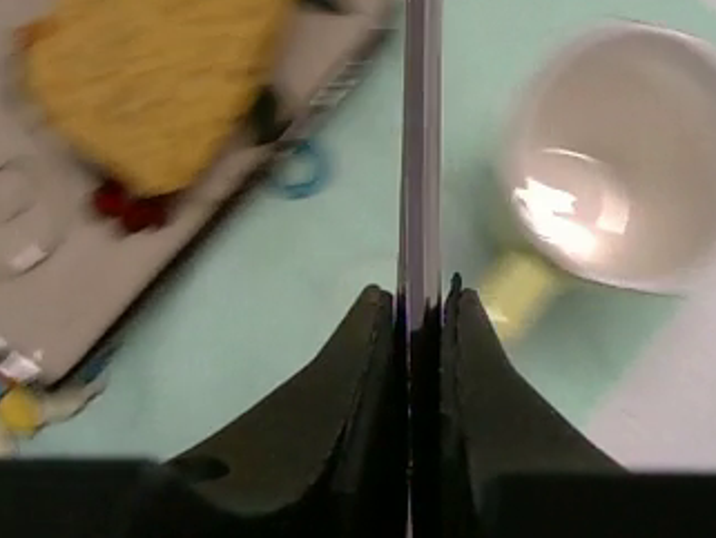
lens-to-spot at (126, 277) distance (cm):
35
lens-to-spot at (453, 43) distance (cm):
37
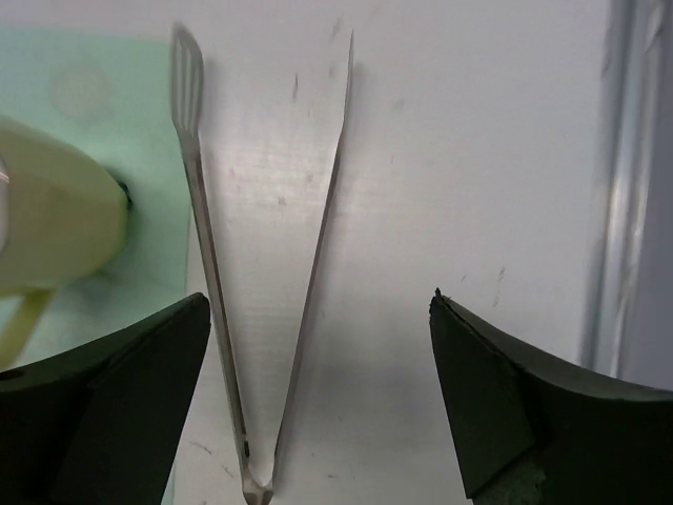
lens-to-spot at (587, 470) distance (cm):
6
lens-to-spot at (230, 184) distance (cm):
25
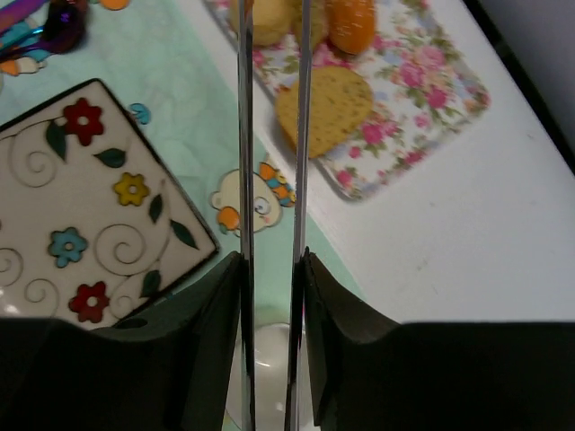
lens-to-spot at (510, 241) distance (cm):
41
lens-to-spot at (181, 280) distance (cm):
34
